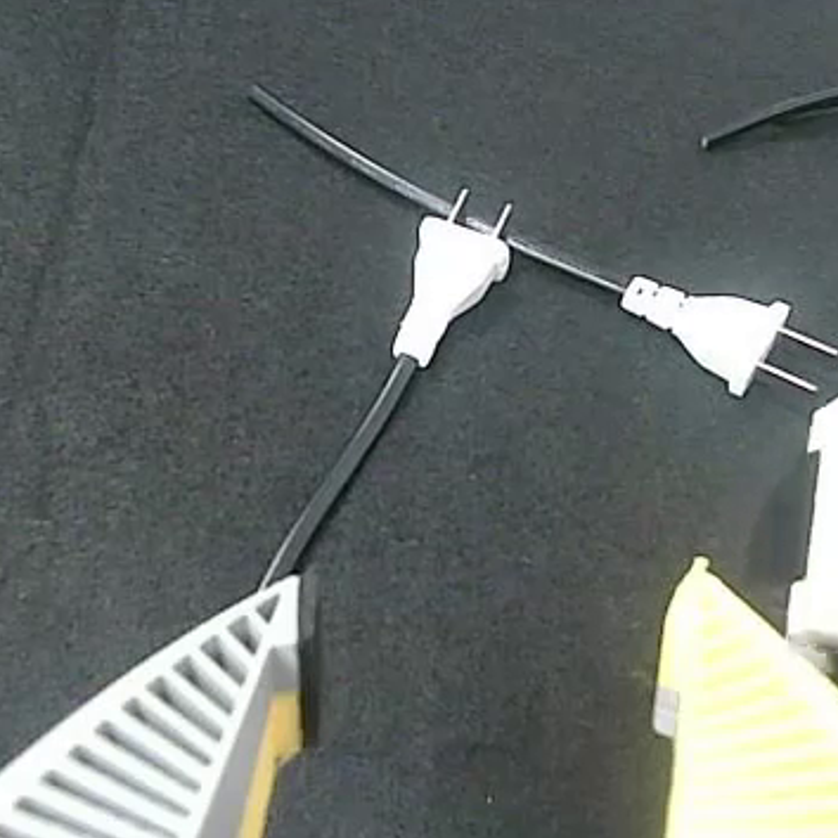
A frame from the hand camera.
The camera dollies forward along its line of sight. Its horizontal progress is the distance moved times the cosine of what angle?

57°

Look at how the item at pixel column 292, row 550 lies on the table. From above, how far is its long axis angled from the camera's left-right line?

64°

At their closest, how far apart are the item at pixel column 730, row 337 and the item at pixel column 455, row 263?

1.2 inches

